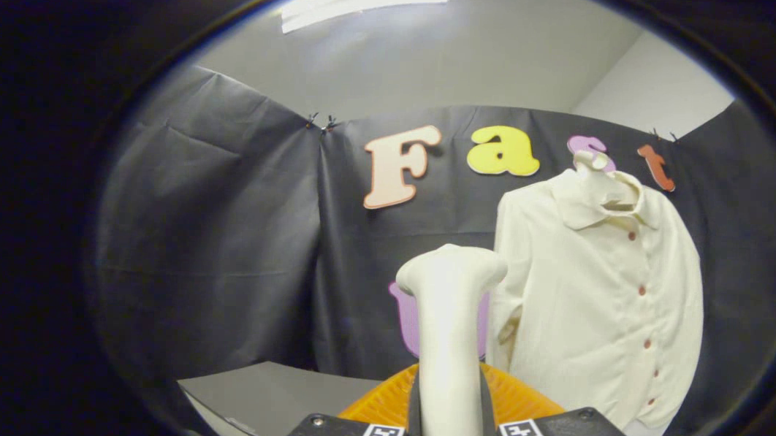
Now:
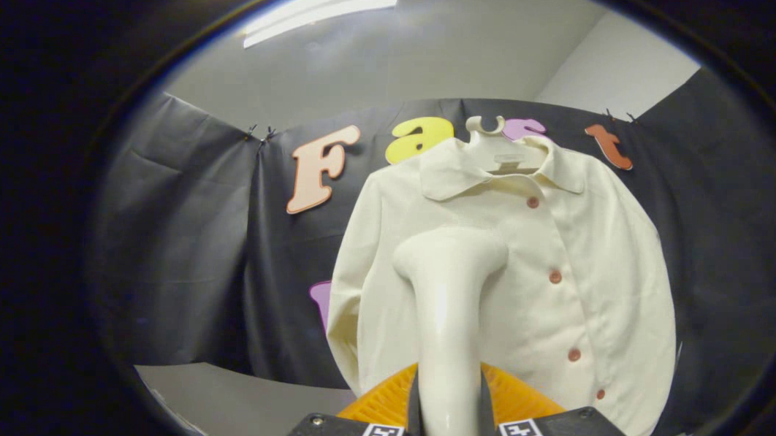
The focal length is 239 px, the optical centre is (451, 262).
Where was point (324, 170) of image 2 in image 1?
[405, 168]
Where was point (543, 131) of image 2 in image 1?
[604, 150]
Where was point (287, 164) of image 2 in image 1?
[359, 157]
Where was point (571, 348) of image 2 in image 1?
[647, 340]
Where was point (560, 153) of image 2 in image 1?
[645, 193]
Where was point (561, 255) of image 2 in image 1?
[647, 275]
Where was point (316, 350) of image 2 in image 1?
[391, 347]
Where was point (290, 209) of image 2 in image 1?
[368, 204]
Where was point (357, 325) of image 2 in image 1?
[520, 325]
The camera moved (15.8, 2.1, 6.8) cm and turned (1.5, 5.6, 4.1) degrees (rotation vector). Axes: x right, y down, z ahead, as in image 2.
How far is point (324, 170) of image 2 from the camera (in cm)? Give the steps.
Match in image 1: (405, 168)
Lens distortion: too large to triangulate
Depth ≈ 62.1 cm
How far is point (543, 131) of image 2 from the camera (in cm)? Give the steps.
Match in image 1: (604, 150)
Lens distortion: too large to triangulate
Depth ≈ 72.0 cm
